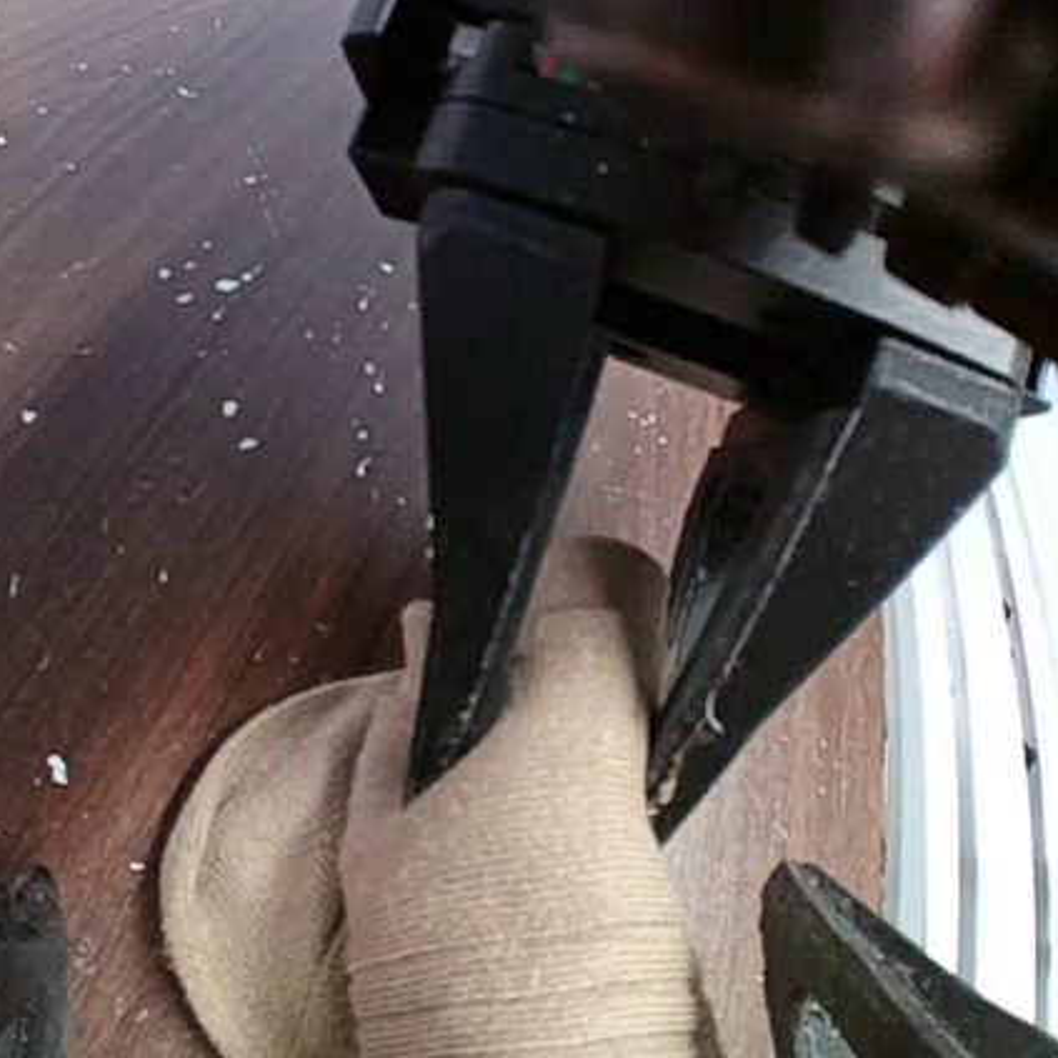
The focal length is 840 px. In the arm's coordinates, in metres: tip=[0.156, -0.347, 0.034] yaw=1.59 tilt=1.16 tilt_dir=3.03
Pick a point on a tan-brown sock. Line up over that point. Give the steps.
Tan-brown sock: pixel (251, 906)
Where the gripper would land: (417, 913)
Error right in the image ≈ -0.018 m
Error up in the image ≈ 0.003 m
Image right, in the arm's axes = (cos(yaw), sin(yaw)) = (cos(1.59), sin(1.59)) = (-0.019, 1.000)
Image up, in the arm's axes = (-sin(yaw), cos(yaw)) = (-1.000, -0.019)
Move = error right * image right + error up * image up = -0.018 * (-0.019, 1.000) + 0.003 * (-1.000, -0.019) = (-0.003, -0.018) m
New position = tip + move = (0.156, -0.347) + (-0.003, -0.018) = (0.153, -0.365) m
Distance to move = sqrt((-0.003)^2 + (-0.018)^2) = 0.018 m
Lined up already (within 0.02 m)? 0.018 < 0.02, so yes
